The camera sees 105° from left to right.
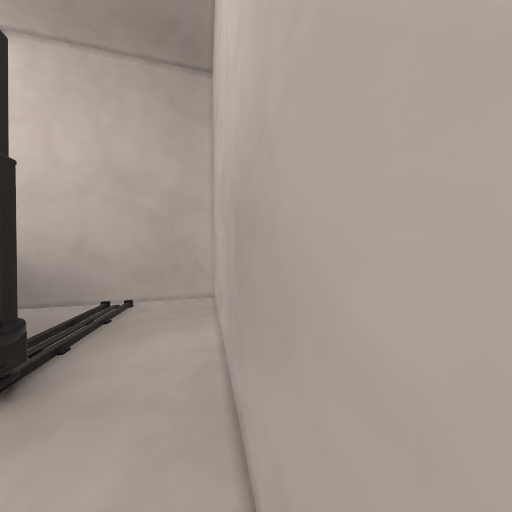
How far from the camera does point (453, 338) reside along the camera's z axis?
0.236 ft

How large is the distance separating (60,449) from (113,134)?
256.8 cm

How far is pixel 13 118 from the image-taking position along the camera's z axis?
1.856m

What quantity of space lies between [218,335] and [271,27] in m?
1.269

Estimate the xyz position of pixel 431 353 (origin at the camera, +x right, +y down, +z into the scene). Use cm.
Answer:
(7.1, 4.0, 7.9)

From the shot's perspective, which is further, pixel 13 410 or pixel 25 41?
pixel 25 41

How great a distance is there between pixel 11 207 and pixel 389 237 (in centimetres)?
118.3

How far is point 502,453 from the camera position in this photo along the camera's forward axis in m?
0.060

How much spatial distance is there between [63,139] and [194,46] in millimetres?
1630

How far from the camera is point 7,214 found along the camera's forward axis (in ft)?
2.350

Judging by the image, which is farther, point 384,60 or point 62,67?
point 62,67

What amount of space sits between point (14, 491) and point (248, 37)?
3.525ft

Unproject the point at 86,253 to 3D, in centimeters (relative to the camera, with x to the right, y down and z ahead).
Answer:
(-174.0, -2.6, 200.1)

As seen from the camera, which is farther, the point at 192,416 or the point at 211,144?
the point at 211,144

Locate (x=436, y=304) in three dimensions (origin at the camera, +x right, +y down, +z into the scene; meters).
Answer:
(0.071, 0.019, 0.077)

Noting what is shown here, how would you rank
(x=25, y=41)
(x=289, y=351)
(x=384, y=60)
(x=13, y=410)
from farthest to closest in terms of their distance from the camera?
(x=25, y=41) → (x=13, y=410) → (x=289, y=351) → (x=384, y=60)

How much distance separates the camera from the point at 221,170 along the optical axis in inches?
45.25

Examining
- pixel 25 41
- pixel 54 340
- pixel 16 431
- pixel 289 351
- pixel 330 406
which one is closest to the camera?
pixel 330 406

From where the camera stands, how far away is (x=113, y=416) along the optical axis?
1.987 feet

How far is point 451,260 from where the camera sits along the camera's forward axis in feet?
0.237

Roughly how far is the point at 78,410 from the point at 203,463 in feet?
1.568

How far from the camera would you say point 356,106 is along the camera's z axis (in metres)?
0.117

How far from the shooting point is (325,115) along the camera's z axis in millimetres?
147
